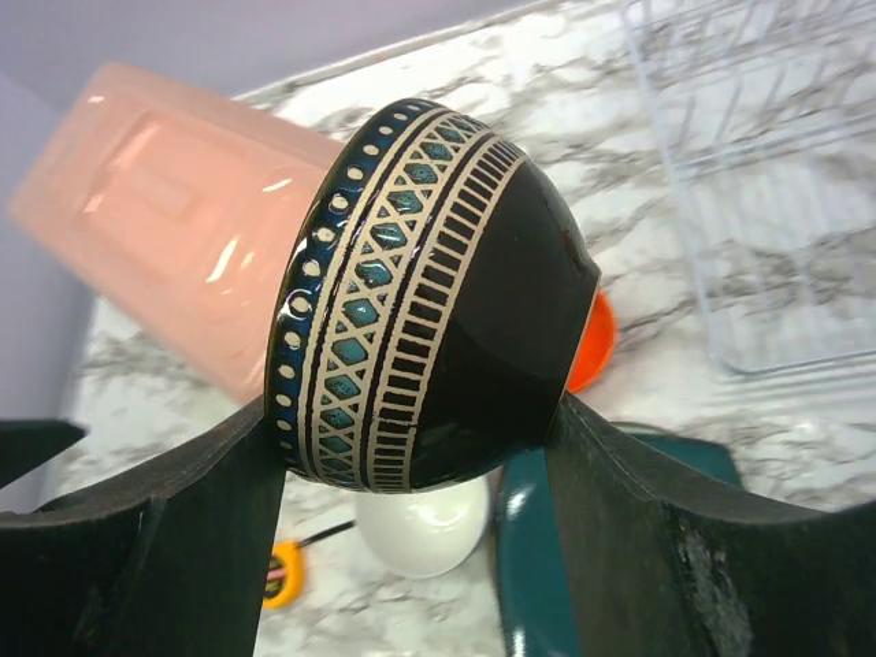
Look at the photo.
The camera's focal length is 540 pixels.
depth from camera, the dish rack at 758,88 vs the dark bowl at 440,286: farther
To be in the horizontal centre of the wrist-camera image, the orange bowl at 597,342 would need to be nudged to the left.
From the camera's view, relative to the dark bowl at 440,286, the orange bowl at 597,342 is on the right.
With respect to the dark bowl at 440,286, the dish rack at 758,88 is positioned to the right in the frame.
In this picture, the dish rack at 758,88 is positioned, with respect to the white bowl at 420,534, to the right.
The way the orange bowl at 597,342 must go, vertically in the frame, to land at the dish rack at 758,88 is up.
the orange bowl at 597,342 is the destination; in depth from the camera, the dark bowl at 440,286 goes farther
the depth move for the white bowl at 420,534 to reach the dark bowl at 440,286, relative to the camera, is closer
